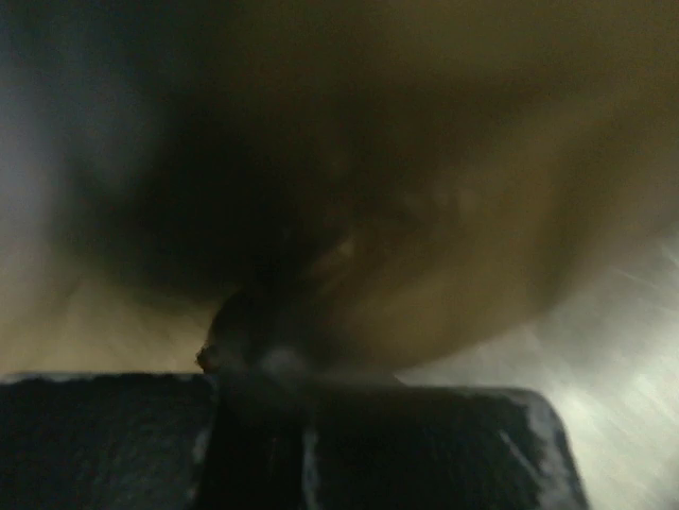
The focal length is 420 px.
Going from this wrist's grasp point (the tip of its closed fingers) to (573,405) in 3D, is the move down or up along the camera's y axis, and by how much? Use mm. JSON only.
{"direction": "down", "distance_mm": 62}

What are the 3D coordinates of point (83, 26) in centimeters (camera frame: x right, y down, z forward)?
(-11.1, -10.1, 17.9)

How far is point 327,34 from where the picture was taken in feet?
0.551

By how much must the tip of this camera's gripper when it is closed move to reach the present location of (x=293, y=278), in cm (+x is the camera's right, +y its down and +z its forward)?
(-1.7, -0.7, 6.2)

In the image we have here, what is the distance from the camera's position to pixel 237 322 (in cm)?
22.4

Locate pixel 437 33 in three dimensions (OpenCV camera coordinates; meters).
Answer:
(0.039, -0.088, 0.162)

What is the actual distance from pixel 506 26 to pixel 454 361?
15.8 cm

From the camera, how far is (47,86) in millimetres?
194

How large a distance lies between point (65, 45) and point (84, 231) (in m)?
0.090

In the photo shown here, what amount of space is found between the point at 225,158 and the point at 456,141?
10.4cm

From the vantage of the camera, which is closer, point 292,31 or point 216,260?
point 292,31

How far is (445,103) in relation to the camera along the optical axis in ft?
0.563

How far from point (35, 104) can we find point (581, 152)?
0.251 meters

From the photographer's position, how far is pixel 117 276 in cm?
22.6

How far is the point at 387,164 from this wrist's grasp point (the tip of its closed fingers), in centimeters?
7.3

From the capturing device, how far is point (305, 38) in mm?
170

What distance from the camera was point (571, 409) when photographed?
223mm

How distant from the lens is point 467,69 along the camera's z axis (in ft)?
0.544

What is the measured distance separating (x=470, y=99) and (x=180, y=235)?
15.0 centimetres

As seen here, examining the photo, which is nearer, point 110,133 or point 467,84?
point 467,84

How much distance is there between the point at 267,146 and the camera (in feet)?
0.618

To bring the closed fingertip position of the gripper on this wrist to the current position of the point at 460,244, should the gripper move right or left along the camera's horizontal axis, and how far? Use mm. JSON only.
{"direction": "right", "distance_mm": 64}

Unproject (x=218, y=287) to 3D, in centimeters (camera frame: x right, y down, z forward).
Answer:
(-6.4, 1.6, 22.0)

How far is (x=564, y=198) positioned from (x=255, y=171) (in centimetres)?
13.9
